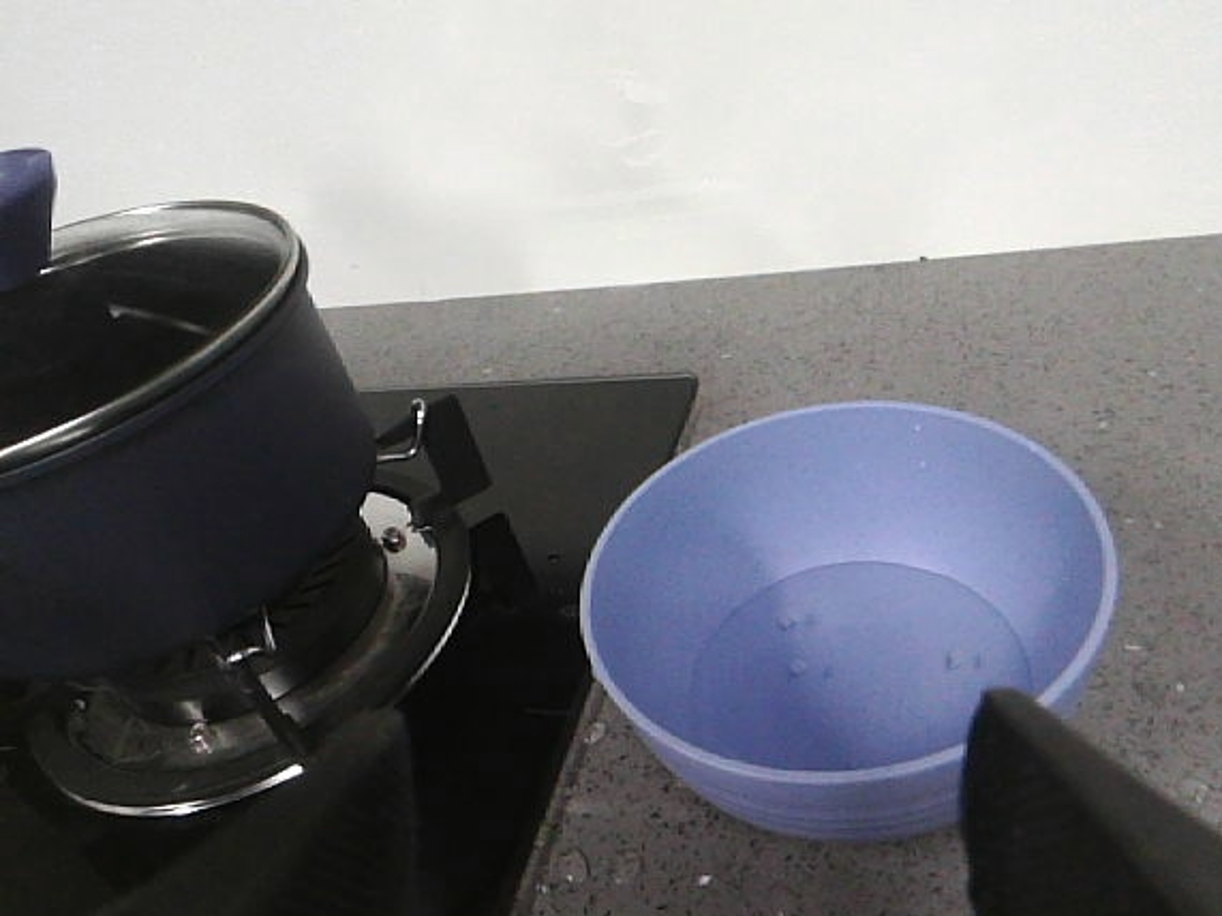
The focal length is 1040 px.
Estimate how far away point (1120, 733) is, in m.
0.316
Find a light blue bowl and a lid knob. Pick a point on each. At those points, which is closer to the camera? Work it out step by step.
Light blue bowl: pixel (810, 593), depth ≈ 36.4 cm
Lid knob: pixel (26, 170), depth ≈ 31.5 cm
Depths: 31.5 < 36.4
Closer to the camera: lid knob
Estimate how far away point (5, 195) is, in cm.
30.7
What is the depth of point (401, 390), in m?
0.563
